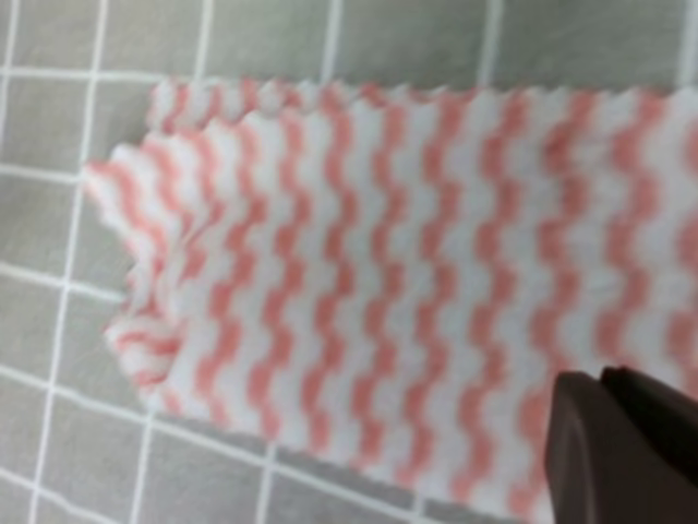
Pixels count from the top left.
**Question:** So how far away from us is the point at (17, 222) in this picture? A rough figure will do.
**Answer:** Roughly 26 cm.

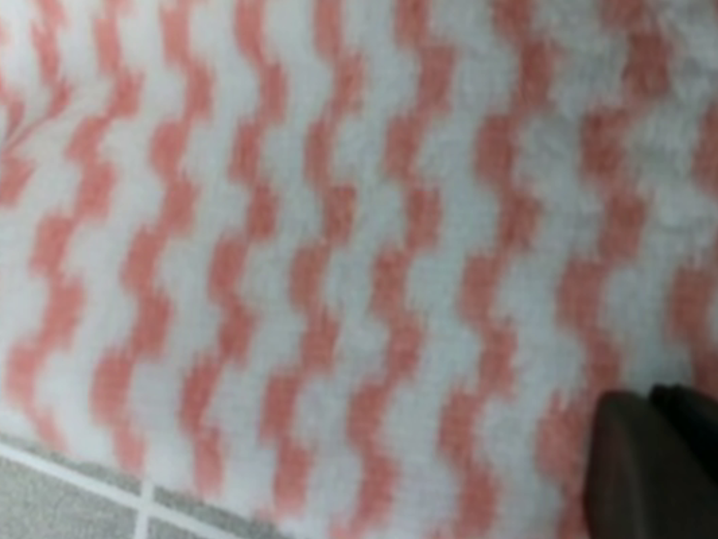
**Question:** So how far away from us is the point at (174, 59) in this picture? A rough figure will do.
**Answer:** Roughly 16 cm.

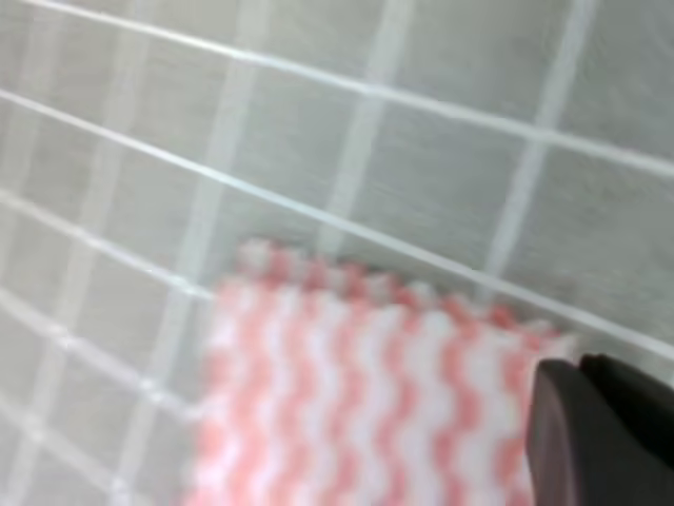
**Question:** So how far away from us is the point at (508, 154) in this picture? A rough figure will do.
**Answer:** Roughly 17 cm.

